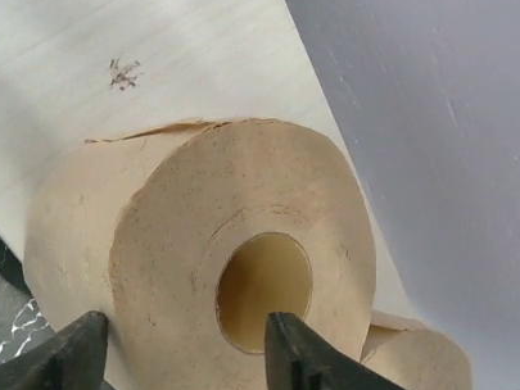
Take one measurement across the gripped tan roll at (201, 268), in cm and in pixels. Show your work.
True size ≈ 10.4 cm
Opposite edges: (108, 362), (329, 141)
Size in pixels = √((329 - 108)² + (362 - 141)²) = 313 px
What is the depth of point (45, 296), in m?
0.207
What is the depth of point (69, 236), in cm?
16.8
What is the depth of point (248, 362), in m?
0.167
